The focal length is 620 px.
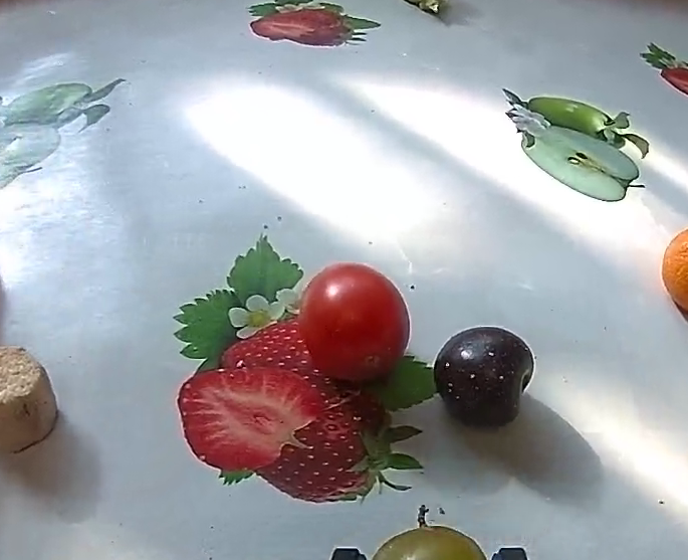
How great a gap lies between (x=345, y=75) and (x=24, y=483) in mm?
237

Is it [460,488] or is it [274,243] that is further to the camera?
[274,243]

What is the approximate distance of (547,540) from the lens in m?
0.144

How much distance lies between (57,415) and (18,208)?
10.4 centimetres

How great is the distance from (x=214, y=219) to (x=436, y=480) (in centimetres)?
12.2

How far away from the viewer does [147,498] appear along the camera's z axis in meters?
0.147

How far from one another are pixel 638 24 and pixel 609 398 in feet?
1.302

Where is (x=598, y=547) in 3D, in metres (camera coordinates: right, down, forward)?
(0.067, 0.070, 0.143)

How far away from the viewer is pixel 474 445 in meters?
0.164

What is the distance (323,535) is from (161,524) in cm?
4.2

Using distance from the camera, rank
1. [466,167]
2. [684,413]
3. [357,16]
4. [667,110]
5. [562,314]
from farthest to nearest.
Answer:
[357,16] → [667,110] → [466,167] → [562,314] → [684,413]

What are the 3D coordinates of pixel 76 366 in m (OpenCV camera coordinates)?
(-0.081, 0.023, 0.174)

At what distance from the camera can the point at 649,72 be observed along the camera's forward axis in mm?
367

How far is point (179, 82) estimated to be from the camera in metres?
0.292

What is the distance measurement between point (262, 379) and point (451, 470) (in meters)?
0.059

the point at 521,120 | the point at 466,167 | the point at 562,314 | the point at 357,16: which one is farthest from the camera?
the point at 357,16

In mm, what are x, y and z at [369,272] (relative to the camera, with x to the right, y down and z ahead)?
(7, -2, 169)

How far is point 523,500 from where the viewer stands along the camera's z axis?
15.3cm

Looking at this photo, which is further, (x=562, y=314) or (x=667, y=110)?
(x=667, y=110)

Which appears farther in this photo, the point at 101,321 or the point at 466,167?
the point at 466,167

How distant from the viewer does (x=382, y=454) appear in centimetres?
16.0

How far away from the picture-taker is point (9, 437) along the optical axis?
149 mm

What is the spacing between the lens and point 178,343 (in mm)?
182
